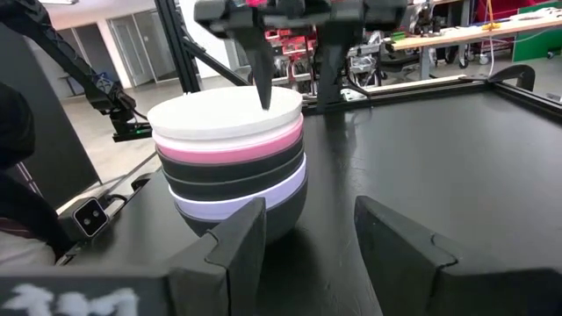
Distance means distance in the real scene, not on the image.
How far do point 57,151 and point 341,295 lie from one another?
9.169 ft

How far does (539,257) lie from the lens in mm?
247

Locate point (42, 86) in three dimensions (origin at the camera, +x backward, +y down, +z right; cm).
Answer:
(-225.9, -57.8, -192.4)

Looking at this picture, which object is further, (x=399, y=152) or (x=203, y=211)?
(x=399, y=152)

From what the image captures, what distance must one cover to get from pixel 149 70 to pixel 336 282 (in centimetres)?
582.8

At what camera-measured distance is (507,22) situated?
2.187 m

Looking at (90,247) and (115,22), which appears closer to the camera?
(90,247)

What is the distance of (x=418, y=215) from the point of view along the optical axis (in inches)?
12.77

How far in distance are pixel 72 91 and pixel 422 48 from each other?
203.40 inches

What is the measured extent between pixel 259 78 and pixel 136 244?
286mm

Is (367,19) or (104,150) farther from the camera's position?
(104,150)

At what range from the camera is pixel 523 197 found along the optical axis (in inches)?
12.44

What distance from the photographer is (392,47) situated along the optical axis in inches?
89.08

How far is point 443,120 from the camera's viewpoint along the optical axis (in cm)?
54.4

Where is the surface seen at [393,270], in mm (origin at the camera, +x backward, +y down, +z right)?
(-76, 30, 30)

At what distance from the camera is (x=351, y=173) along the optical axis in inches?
17.21

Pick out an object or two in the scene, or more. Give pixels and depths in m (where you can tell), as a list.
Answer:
- lavender bowl [227, 209]
- black bowl [285, 215]: 0.276 m
- pink bowl [230, 154]: 0.230 m

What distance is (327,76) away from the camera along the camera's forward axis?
266 millimetres
